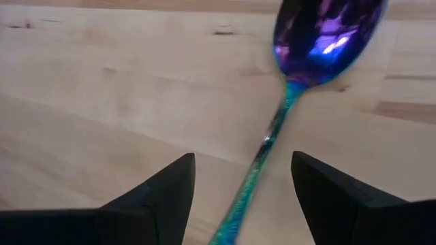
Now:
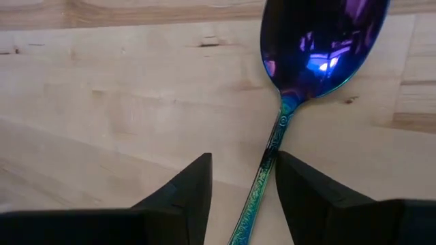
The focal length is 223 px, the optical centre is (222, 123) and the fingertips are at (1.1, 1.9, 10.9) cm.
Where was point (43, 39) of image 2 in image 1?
[59, 16]
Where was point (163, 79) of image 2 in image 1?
[176, 61]
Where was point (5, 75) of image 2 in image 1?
[11, 47]
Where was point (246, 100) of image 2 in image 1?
[252, 84]
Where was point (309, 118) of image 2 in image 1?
[309, 103]
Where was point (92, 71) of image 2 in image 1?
[105, 50]
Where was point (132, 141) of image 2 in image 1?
[138, 119]
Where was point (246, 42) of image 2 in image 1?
[258, 33]
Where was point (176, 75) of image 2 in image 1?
[189, 58]
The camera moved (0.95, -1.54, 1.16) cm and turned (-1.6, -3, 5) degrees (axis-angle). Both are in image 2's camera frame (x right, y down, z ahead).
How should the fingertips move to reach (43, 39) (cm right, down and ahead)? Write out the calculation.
Same point in image 1: (59, 16)
Lens distortion: small
Corrected for the turn = (59, 16) rotated by (1.6, 3, -5) degrees = (66, 26)
Parallax in x = 66 - 43 = 23 px
Pixels from centre = 66 - 222 = -156 px
Depth = (focal length * move right - pixels from centre * move ahead) / parallax = (223 * 0.95 - (-156) * 1.16) / 23 = (211.85 - (-180.96)) / 23 = 392.81 / 23 = 17.1 cm
Right of the camera: about -13.9 cm
Down from the camera: about -6.5 cm
From the fingertips = (right, down, depth) - fingertips = (-13.9, -6.5, 17.1) - (1.1, 1.9, 10.9) = (-15.0, -8.4, 6.2) cm
Between the fingers? no
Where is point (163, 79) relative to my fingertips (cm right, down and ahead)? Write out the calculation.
Same point in image 1: (176, 61)
Lens distortion: small
Corrected for the turn = (176, 61) rotated by (1.6, 3, -5) degrees = (182, 59)
Parallax in y = 59 - 79 = -20 px
Pixels from centre = 59 - 123 = -64 px
Depth = (focal length * move down - pixels from centre * move ahead) / parallax = (223 * (-1.54) - (-64) * 1.16) / (-20) = (-343.42 - (-74.24)) / (-20) = -269.18 / (-20) = 13.5 cm
Right of the camera = (x - centre x) * depth / focal length = (163 - 222) * 13.5 / 223 = -3.6 cm
Down from the camera = (y - centre y) * depth / focal length = (79 - 123) * 13.5 / 223 = -2.7 cm
From the fingertips = (right, down, depth) - fingertips = (-3.6, -2.7, 13.5) - (1.1, 1.9, 10.9) = (-4.7, -4.6, 2.6) cm
Between the fingers? no
